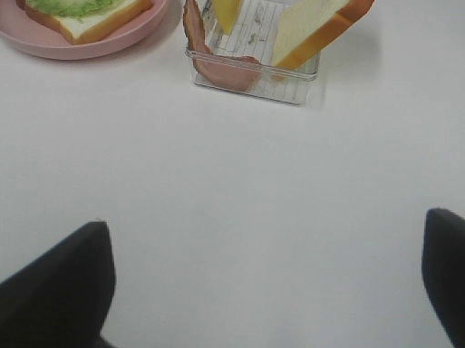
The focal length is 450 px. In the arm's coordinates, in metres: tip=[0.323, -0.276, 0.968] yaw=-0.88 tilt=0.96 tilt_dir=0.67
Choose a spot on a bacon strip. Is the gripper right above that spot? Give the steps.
Bacon strip: at (238, 79)
Spot straight below the gripper: below the picture
Offset right in the picture ≈ -0.009 m
Offset up in the picture ≈ 0.261 m
Picture right, in the arm's axes = (cos(yaw), sin(yaw)) = (cos(-0.88), sin(-0.88)) = (0.637, -0.771)
Picture up, in the arm's axes = (-sin(yaw), cos(yaw)) = (0.771, 0.637)
Move = offset right * picture right + offset up * picture up = -0.009 * (0.637, -0.771) + 0.261 * (0.771, 0.637) = (0.195, 0.173) m
Goal = tip + move = (0.323, -0.276) + (0.195, 0.173) = (0.518, -0.103) m
Length of the move = sqrt(0.195^2 + 0.173^2) = 0.261 m
Lined up (within 0.02 m)? 0.261 >= 0.02, so no
